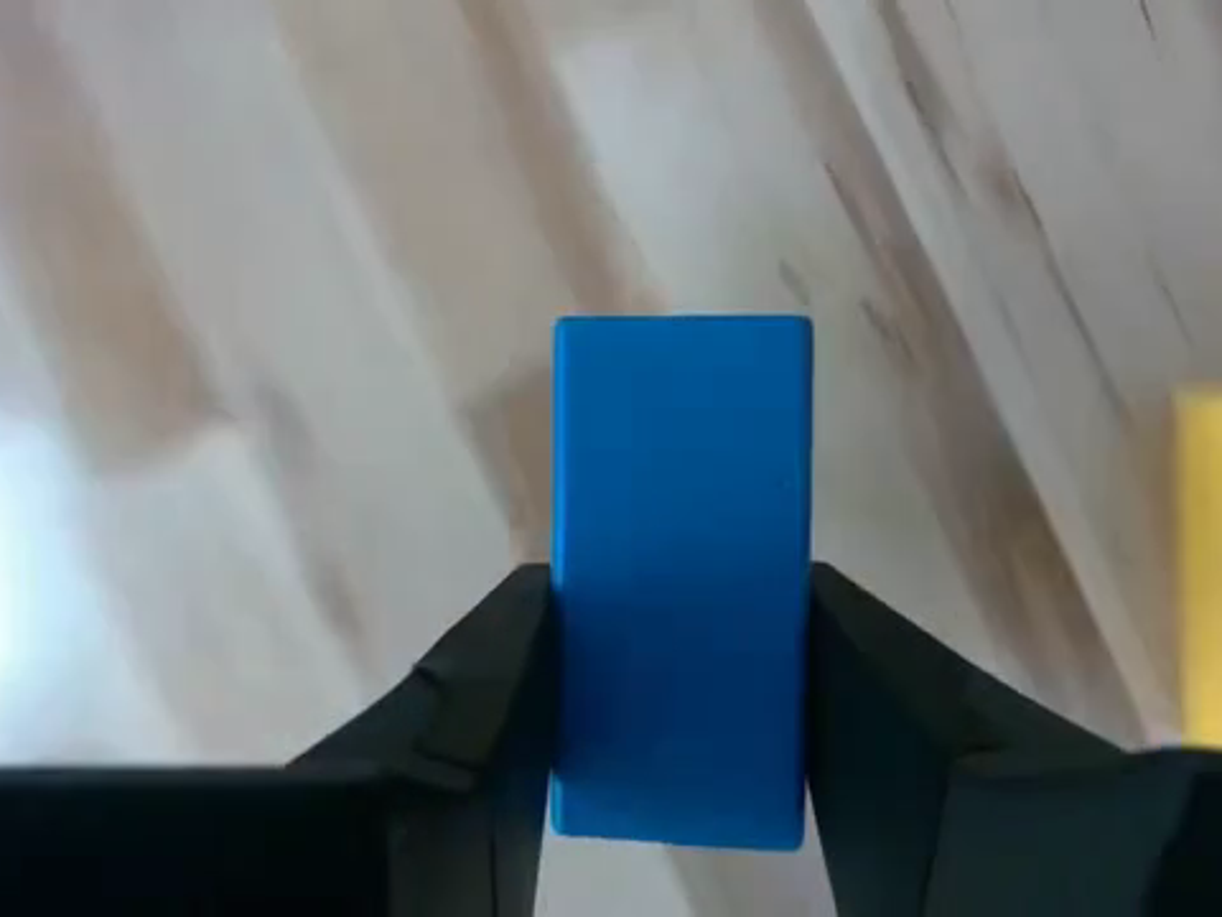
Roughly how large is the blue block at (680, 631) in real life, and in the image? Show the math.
Real size: about 5.8 cm
Opposite edges: (678, 840), (684, 318)
Apparent size = sqrt((684 - 678)^2 + (840 - 318)^2) = 522 px
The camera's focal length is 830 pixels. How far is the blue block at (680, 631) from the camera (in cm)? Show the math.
Depth = focal length * real size / apparent size = 830 * 5.8 / 522 = 9.2 cm
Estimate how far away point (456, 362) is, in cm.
15.4
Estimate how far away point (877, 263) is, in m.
0.139
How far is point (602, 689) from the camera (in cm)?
9.3
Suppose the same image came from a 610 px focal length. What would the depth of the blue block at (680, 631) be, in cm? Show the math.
Depth = focal length * real size / apparent size = 610 * 5.8 / 522 = 6.8 cm
